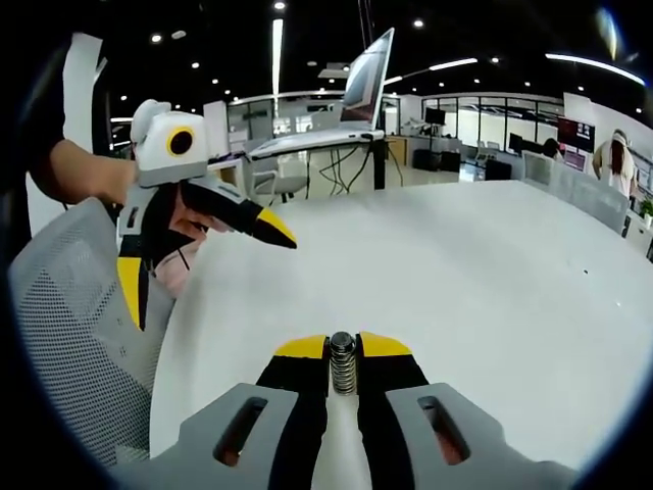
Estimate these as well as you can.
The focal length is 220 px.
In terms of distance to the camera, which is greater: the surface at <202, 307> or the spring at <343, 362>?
the surface at <202, 307>
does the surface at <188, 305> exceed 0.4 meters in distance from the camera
no
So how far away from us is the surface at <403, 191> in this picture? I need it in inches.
I'd estimate 21.2 inches.
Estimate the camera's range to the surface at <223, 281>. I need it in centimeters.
Its depth is about 25.0 centimeters.
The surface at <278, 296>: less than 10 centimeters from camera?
no
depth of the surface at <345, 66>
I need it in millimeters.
Looks like 3763 millimeters.
